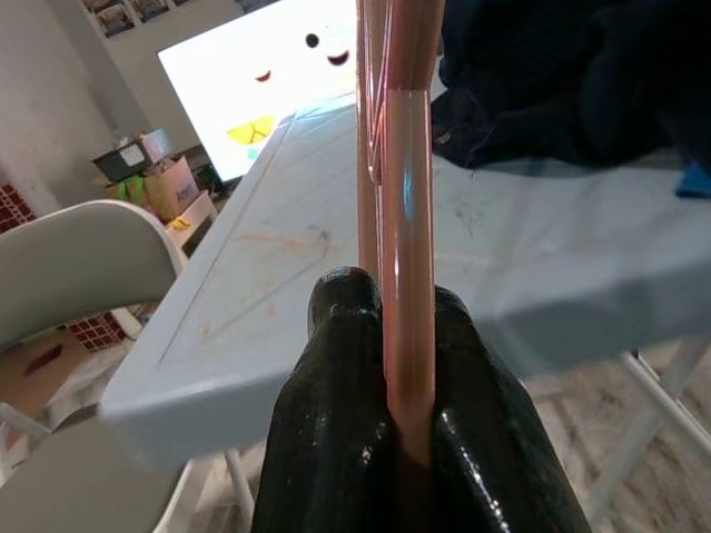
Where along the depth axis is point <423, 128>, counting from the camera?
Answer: 2.4 in
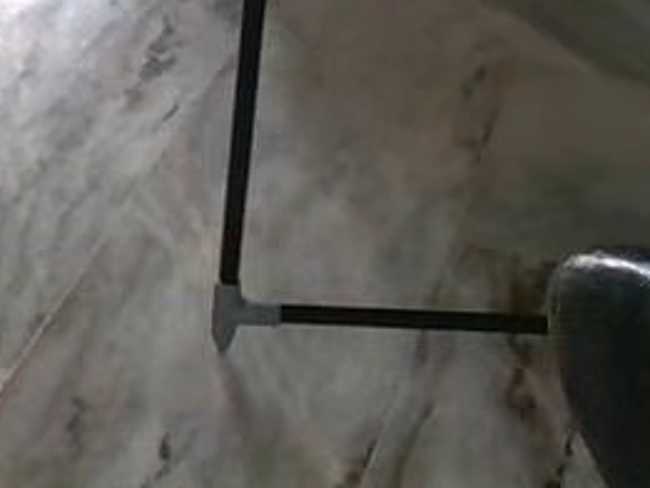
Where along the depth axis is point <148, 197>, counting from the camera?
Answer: 38.6 in
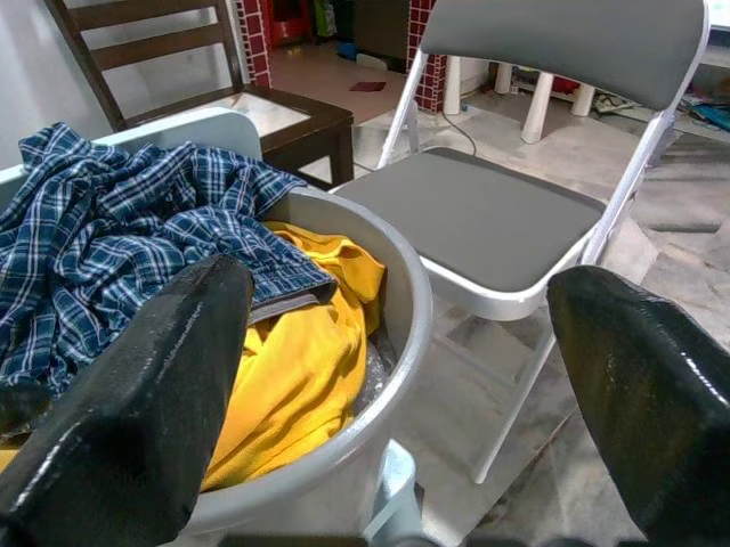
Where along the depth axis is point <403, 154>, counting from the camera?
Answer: 37.3 in
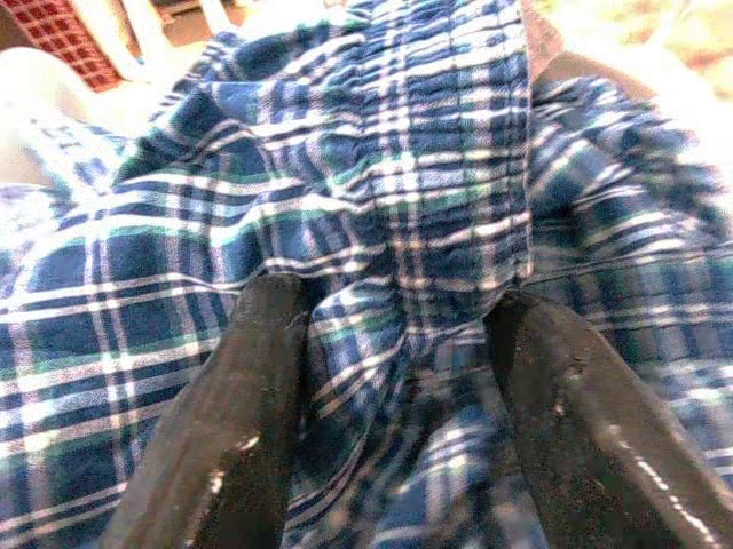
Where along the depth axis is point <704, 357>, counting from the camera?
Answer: 3.7 in
